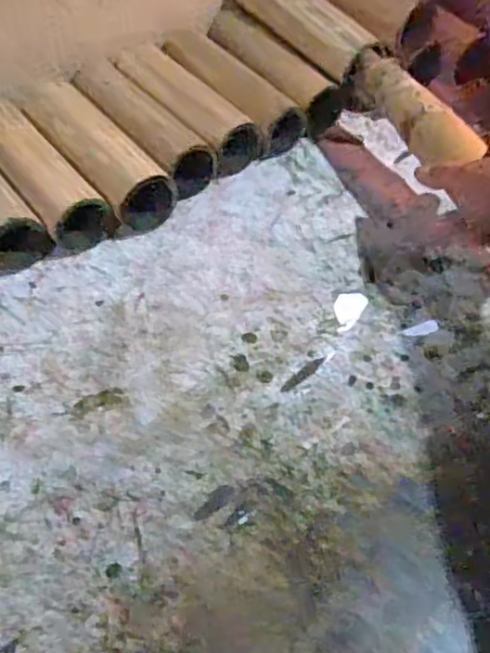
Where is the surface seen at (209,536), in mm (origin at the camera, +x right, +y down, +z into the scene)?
(-23, 135, 409)

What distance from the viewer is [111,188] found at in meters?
0.549

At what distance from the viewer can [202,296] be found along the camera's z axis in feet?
1.763

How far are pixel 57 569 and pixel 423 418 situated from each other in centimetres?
27.0

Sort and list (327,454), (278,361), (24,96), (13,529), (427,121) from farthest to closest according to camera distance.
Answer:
(24,96)
(427,121)
(278,361)
(327,454)
(13,529)

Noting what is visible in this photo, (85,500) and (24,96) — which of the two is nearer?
(85,500)

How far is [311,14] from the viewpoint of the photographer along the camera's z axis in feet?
2.150

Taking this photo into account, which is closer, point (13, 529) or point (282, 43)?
point (13, 529)

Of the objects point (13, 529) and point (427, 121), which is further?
point (427, 121)

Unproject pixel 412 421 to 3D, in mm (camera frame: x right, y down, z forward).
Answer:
(120, 68, 466)

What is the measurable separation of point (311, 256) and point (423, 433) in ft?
0.617

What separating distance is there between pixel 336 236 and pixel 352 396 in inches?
6.55

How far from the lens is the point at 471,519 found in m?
0.422

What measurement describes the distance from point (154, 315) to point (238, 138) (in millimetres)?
192

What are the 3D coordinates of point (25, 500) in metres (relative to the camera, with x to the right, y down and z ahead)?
(-0.146, 0.115, 0.423)

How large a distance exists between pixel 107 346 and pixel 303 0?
40.2 centimetres

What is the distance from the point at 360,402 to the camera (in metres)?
0.478

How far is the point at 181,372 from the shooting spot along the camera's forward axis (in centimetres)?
49.0

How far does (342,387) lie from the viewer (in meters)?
0.487

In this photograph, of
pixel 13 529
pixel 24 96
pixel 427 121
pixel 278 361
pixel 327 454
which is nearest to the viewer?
pixel 13 529

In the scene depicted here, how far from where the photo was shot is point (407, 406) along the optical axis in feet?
1.559

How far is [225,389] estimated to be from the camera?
483mm

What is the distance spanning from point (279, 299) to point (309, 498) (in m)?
0.177
